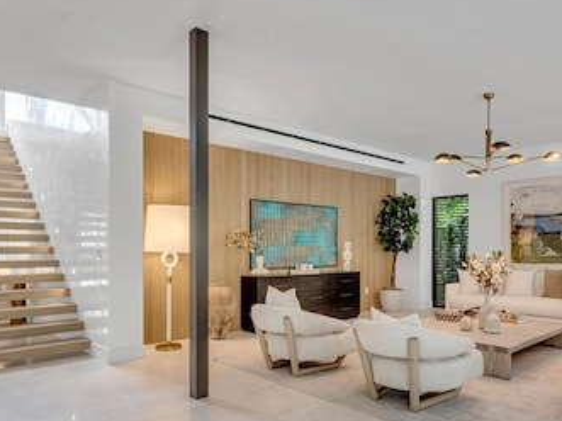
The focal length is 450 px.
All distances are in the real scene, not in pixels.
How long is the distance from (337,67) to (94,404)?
11.8 ft

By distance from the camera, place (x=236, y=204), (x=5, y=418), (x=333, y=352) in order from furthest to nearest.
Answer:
1. (x=236, y=204)
2. (x=333, y=352)
3. (x=5, y=418)

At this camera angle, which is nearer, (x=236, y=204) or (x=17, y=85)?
(x=17, y=85)

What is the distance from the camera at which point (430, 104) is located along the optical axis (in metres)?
5.42

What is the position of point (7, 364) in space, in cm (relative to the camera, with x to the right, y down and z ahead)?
(-279, 161, 482)

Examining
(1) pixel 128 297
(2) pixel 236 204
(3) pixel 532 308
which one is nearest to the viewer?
(1) pixel 128 297

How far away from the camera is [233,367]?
14.7 feet

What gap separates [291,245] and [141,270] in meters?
2.96

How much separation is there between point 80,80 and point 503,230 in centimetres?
653

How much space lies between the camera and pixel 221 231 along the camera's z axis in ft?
21.7

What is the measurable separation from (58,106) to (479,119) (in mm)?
5498

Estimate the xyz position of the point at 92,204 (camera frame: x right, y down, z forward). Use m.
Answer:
(-2.06, -0.03, 5.28)

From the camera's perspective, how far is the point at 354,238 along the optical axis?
27.8ft

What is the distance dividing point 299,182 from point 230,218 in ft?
5.06

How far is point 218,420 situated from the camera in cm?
311

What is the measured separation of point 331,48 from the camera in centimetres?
403

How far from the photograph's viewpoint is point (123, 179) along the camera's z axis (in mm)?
4982

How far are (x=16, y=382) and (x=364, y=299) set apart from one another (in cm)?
587

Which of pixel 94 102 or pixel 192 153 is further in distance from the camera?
pixel 94 102

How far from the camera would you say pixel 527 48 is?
387cm

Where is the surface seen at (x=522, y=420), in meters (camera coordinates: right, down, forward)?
(1.69, 1.47, 2.92)

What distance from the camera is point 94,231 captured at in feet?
17.1

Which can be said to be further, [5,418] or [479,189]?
[479,189]
